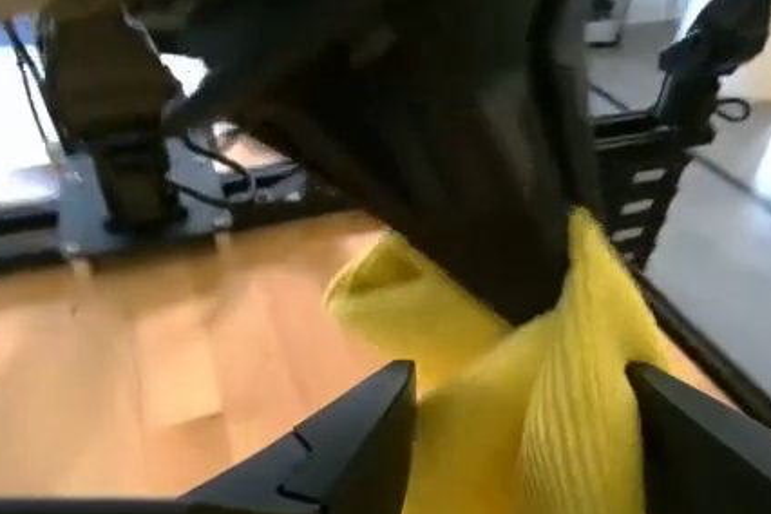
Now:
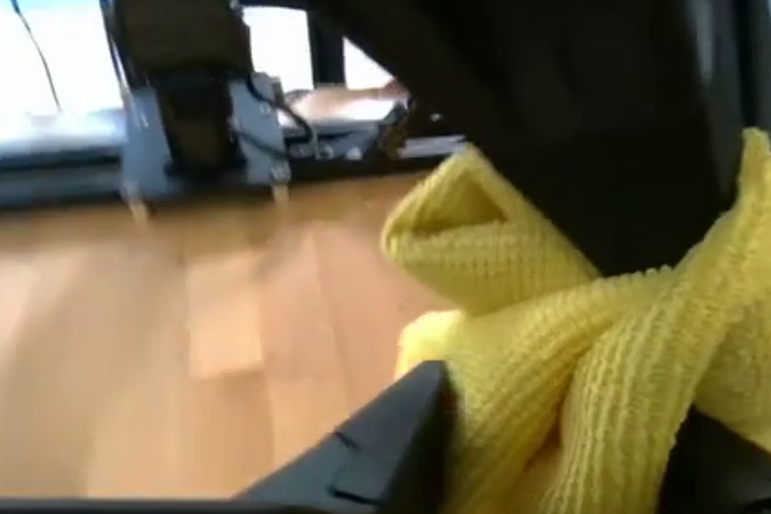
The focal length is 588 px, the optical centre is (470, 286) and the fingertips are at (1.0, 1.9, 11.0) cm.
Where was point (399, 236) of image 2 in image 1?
[336, 296]
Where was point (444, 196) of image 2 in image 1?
[371, 265]
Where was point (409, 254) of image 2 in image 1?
[346, 310]
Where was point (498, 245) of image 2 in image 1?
[421, 299]
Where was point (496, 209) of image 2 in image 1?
[415, 271]
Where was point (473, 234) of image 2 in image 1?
[398, 291]
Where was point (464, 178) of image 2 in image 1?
[386, 251]
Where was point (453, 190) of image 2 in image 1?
[378, 261]
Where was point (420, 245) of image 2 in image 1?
[355, 302]
